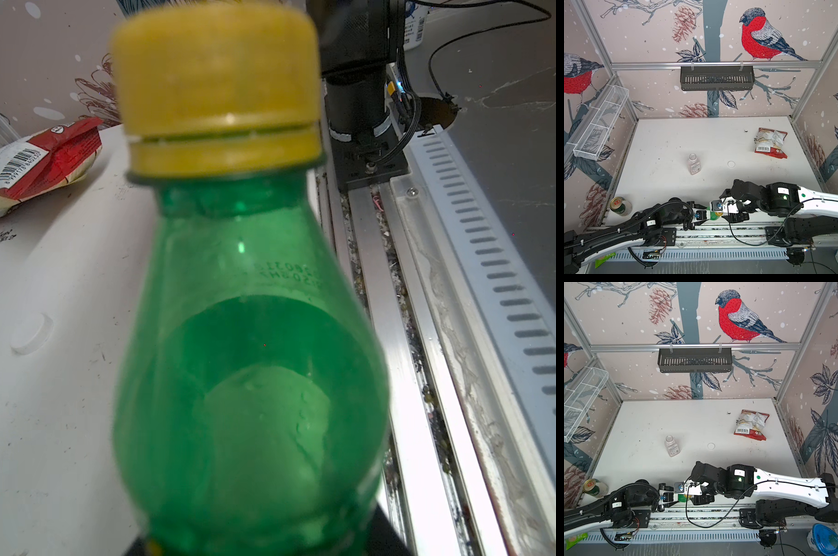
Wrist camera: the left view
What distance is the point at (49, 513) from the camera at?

21.4 cm

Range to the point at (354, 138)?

36.0 cm

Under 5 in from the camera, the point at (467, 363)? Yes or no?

no

